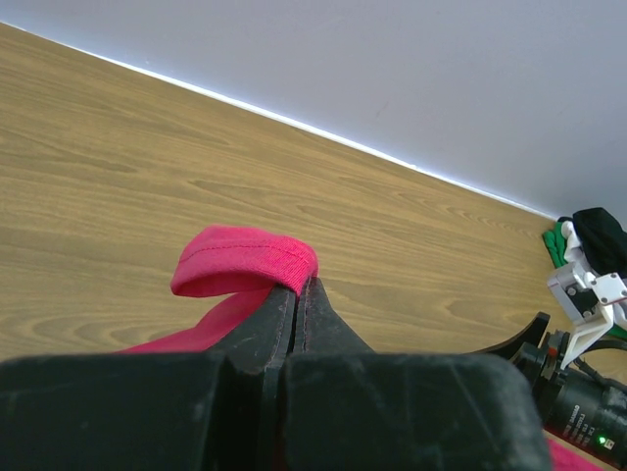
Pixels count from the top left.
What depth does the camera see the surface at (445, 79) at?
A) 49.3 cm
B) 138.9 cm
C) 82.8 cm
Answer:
A) 49.3 cm
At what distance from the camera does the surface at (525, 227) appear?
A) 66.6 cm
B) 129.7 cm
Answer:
A) 66.6 cm
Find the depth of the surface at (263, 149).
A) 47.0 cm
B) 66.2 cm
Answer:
A) 47.0 cm
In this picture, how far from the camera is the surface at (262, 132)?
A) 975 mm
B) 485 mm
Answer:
B) 485 mm
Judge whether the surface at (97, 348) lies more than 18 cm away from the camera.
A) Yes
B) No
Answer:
A) Yes
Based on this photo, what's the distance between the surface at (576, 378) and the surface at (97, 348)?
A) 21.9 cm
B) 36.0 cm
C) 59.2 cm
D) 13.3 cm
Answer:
B) 36.0 cm
